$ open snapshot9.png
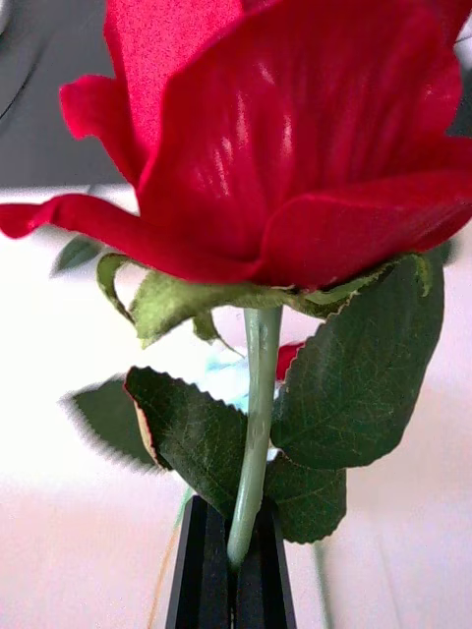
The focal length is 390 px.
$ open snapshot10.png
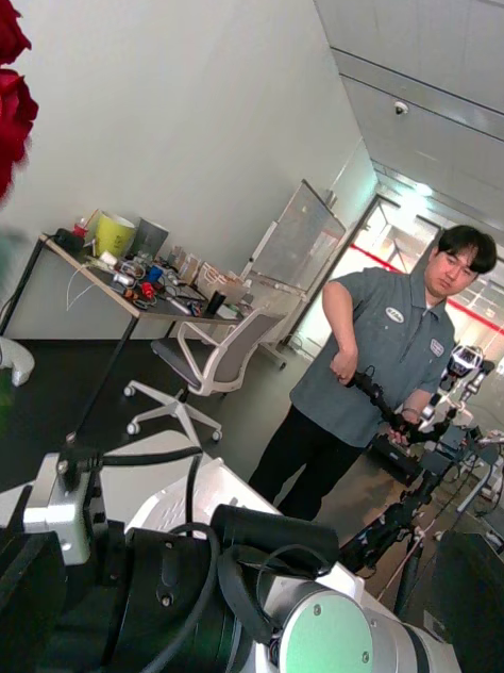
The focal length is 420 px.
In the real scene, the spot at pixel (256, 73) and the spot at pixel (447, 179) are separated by 258.0cm, point to point.
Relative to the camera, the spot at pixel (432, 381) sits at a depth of 145.2cm.
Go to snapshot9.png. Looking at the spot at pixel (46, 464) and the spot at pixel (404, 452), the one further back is the spot at pixel (404, 452).
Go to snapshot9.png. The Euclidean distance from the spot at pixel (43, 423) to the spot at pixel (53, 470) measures 4.4cm.
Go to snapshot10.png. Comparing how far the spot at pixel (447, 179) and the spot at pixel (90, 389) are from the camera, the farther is the spot at pixel (447, 179).
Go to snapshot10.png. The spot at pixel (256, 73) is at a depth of 275.6cm.
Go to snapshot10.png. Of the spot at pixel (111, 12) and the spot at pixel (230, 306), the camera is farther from the spot at pixel (230, 306).
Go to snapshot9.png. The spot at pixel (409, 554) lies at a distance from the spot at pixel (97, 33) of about 183.3cm.
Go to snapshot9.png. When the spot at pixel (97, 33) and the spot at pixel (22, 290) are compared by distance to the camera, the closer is the spot at pixel (22, 290).
